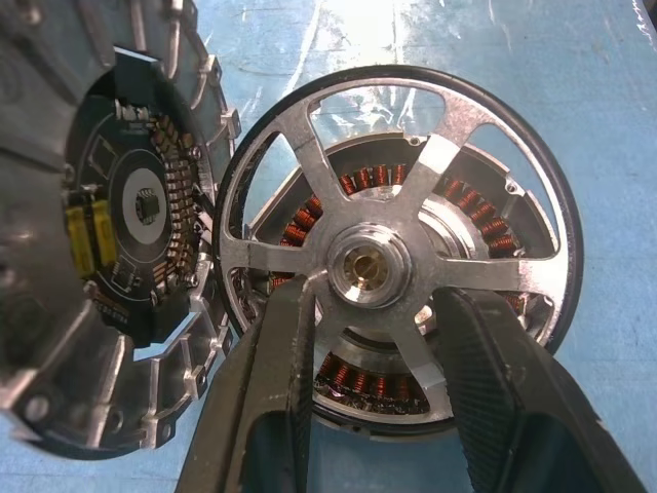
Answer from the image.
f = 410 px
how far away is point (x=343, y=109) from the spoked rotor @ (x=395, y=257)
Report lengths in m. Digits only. 0.134
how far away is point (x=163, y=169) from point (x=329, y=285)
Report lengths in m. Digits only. 0.055
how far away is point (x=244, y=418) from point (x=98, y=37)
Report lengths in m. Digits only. 0.070
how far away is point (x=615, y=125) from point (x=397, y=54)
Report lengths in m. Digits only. 0.108
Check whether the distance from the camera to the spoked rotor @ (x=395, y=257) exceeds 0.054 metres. Yes.
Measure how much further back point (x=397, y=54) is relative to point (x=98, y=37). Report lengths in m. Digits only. 0.139
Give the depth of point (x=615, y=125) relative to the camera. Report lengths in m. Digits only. 0.179
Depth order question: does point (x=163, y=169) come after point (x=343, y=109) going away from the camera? No.
